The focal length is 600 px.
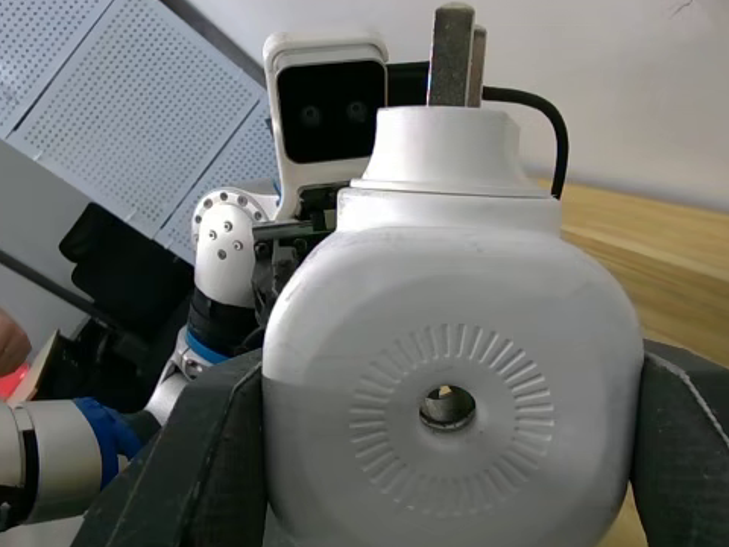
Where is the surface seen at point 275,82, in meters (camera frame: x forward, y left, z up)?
(0.229, 0.033, 0.072)

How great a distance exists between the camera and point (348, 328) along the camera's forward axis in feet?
0.28

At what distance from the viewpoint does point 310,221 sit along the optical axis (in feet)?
0.82

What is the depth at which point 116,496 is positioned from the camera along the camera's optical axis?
0.07 metres

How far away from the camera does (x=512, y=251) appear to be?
0.279ft

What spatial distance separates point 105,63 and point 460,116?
149.2 cm

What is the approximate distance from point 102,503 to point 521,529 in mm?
59

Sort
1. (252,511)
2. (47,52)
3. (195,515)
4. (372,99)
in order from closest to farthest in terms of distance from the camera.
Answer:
(195,515), (252,511), (372,99), (47,52)

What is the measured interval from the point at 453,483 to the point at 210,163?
1.52 metres

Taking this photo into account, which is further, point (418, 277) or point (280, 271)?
point (280, 271)

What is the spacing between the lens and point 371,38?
0.738 ft

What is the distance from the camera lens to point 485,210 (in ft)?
0.29

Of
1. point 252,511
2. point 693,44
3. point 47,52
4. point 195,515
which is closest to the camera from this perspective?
point 195,515

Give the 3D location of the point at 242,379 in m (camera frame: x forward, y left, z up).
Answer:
(0.086, 0.018, -0.015)

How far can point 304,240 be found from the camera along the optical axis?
24.9cm

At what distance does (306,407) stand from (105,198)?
5.111 ft

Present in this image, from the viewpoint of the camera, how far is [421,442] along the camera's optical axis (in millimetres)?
88

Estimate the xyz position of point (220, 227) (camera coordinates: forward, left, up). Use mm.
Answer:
(337, 80, 26)

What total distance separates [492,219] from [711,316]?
0.40m

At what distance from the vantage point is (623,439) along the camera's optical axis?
0.09 m

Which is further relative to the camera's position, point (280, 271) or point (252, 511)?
point (280, 271)

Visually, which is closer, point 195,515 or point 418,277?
point 195,515

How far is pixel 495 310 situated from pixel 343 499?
0.04 metres
